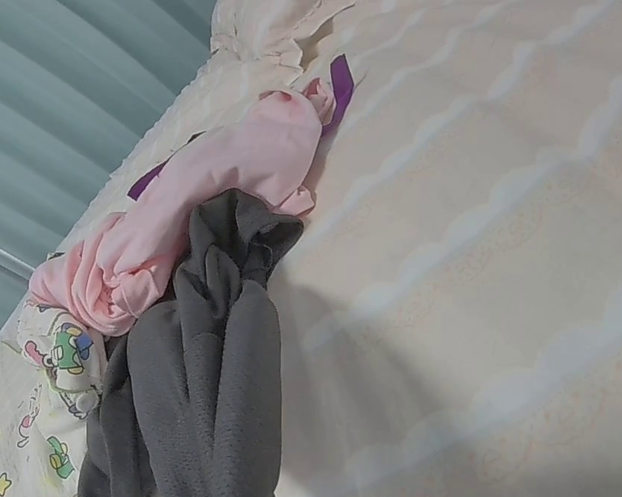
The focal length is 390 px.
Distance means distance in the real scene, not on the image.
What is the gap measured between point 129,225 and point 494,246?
0.766ft

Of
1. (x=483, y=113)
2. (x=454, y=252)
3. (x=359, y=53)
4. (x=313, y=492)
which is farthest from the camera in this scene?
(x=359, y=53)

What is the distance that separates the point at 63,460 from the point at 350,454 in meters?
0.28

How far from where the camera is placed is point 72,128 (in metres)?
1.28

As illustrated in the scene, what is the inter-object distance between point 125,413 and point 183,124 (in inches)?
23.76

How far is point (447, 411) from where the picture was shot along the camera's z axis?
0.14 metres

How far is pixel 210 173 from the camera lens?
0.27m

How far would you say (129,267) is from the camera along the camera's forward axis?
0.26 m

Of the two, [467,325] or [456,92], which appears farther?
[456,92]

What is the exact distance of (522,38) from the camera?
240 millimetres

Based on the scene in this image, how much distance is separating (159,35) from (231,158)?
1253 millimetres

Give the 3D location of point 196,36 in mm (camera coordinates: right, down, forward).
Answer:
(-364, -762, 1269)

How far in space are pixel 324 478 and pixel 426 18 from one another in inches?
14.70

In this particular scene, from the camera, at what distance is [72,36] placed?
111.5cm

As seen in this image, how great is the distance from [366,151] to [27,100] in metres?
1.47

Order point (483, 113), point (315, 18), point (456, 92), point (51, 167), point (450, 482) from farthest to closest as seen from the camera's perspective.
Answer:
1. point (51, 167)
2. point (315, 18)
3. point (456, 92)
4. point (483, 113)
5. point (450, 482)

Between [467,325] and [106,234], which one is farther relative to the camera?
[106,234]

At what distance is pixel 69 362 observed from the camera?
0.25 meters

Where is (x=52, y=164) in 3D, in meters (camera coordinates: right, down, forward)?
(-1.004, -0.379, 1.329)

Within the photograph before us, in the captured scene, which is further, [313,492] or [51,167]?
[51,167]

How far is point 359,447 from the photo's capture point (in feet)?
0.49

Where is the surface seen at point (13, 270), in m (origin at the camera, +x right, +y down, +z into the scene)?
(-1.392, 0.053, 1.483)

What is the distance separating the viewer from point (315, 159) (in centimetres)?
31.1
